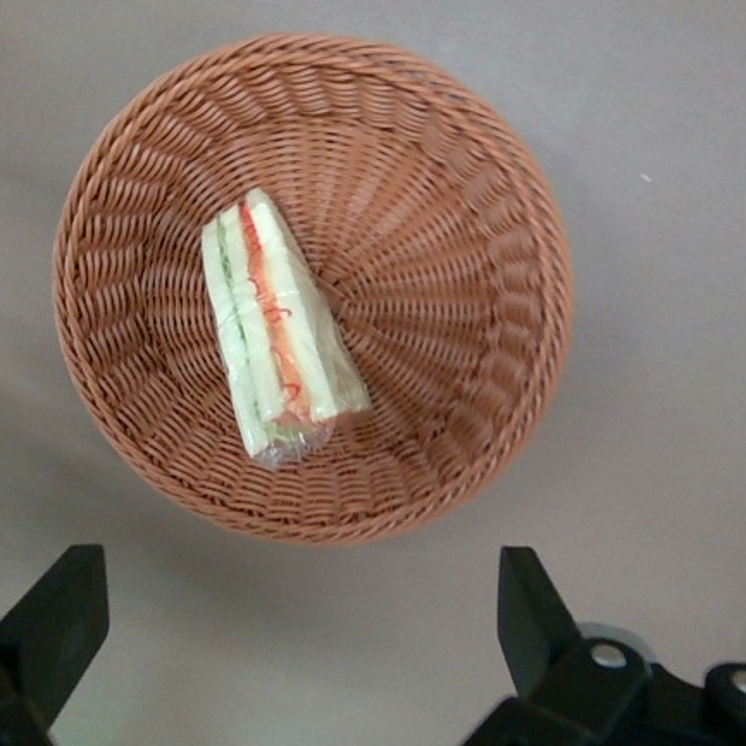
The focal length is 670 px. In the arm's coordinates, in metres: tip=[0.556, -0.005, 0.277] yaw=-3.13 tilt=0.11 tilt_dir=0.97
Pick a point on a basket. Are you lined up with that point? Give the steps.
Basket: at (491, 247)
Going straight down, the gripper lands at: (361, 320)
Error right in the image: about 0.079 m
Error up in the image: about 0.045 m
Image right, in the arm's axes = (cos(yaw), sin(yaw)) = (cos(-3.13), sin(-3.13)) = (-1.000, -0.012)
Image up, in the arm's axes = (-sin(yaw), cos(yaw)) = (0.012, -1.000)
Move = error right * image right + error up * image up = 0.079 * (-1.000, -0.012) + 0.045 * (0.012, -1.000) = (-0.078, -0.046) m
Goal = tip + move = (0.556, -0.005) + (-0.078, -0.046) = (0.478, -0.051) m
Length of the move = sqrt((-0.078)^2 + (-0.046)^2) = 0.091 m
Lined up (within 0.02 m)? 0.091 >= 0.02, so no
